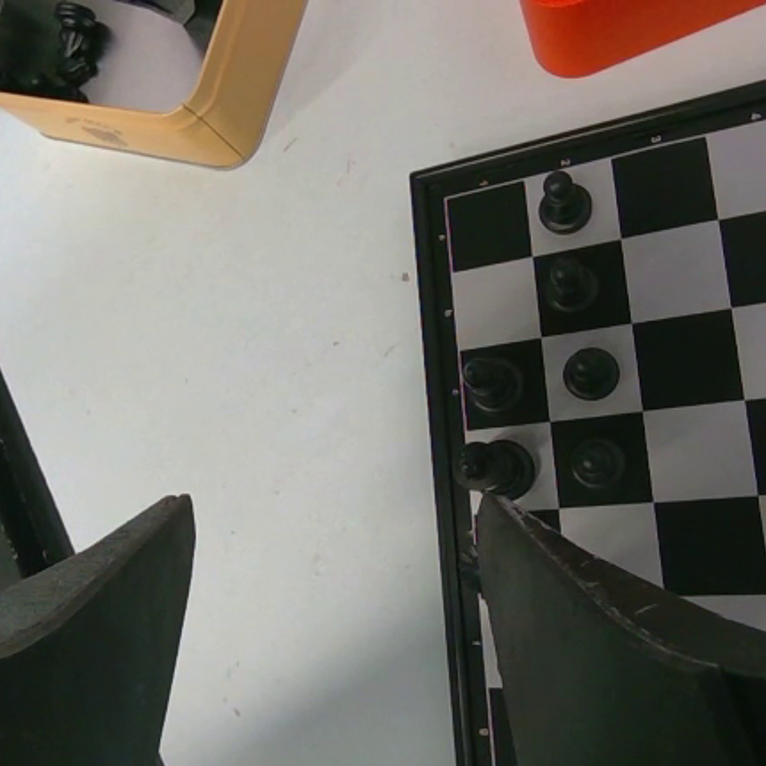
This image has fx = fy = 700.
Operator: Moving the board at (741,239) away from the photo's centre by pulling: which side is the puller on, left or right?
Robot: Right
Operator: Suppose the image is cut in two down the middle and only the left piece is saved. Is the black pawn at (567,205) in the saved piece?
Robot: No
